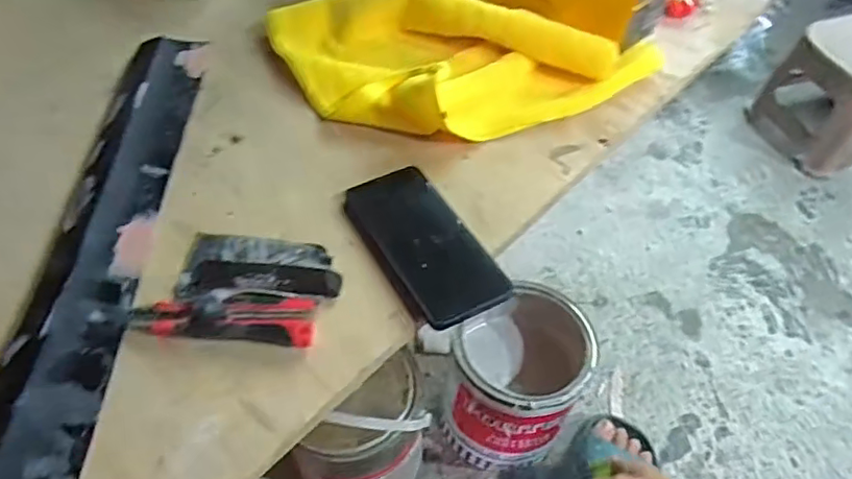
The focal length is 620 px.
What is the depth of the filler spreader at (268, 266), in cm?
51.0
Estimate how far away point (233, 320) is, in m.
0.46
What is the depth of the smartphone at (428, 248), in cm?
52.9
